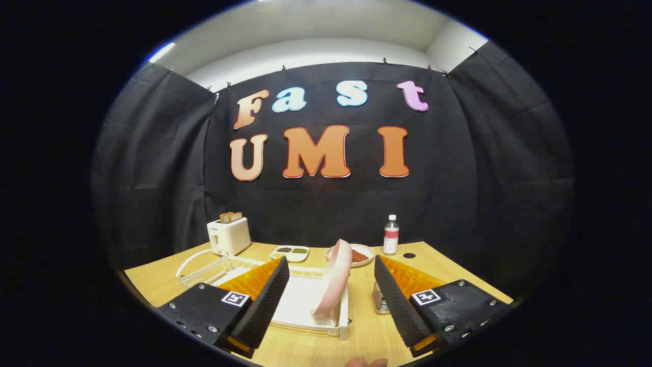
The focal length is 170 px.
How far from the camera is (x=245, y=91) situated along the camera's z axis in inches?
35.49

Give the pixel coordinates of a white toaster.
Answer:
[229,235]

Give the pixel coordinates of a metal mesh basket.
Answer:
(379, 300)

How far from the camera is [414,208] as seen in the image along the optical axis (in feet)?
2.486

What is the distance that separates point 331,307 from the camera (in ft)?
0.606

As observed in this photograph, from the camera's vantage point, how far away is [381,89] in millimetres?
781

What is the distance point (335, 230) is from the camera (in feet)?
2.632

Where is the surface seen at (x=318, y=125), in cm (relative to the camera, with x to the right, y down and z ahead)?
(-6.1, -39.5, 82.2)

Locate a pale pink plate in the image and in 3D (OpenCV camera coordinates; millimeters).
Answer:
[333,280], at (5, 148, 206)

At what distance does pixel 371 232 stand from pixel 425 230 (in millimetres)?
295

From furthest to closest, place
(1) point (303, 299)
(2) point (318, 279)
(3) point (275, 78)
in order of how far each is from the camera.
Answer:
(3) point (275, 78)
(2) point (318, 279)
(1) point (303, 299)

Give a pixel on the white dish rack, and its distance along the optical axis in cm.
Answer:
(305, 300), 32.8 cm

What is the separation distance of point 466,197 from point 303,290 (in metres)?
0.937

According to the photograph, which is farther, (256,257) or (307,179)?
(307,179)

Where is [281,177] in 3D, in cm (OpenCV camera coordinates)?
(-25.0, -7.5, 84.0)

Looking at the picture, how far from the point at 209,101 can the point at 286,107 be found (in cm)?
74.7

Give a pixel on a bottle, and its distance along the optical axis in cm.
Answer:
(390, 235), 60.3 cm

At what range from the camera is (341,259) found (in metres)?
0.241

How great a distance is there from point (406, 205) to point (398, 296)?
770 millimetres

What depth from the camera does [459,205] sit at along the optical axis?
0.710 meters

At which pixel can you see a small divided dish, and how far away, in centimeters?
[289,253], 65.0 centimeters

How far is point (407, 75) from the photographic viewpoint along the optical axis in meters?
0.755

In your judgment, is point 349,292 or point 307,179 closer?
point 349,292
